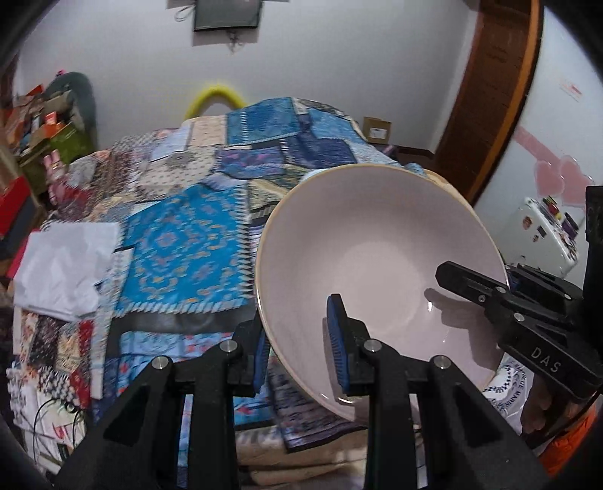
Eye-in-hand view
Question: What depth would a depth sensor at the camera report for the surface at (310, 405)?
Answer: 192 mm

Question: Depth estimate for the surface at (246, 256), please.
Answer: 327 mm

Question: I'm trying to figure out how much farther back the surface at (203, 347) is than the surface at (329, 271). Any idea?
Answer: 83 mm

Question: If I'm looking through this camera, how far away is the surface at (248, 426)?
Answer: 171 mm

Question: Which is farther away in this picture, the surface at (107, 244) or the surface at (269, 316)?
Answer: The surface at (107, 244)

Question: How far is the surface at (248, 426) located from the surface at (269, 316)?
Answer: 170 mm

